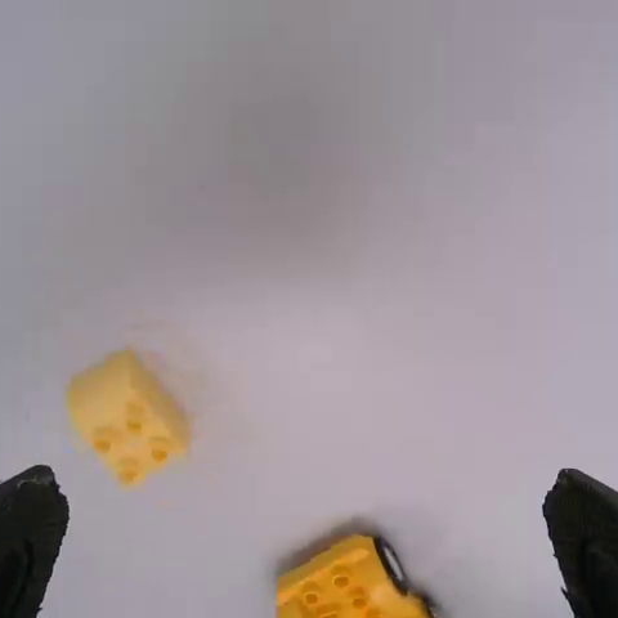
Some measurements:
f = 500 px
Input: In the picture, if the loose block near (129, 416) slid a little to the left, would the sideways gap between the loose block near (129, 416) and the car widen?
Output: Yes
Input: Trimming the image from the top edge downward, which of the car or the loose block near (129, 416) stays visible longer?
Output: The car
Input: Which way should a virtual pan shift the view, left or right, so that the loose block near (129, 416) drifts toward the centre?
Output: Left
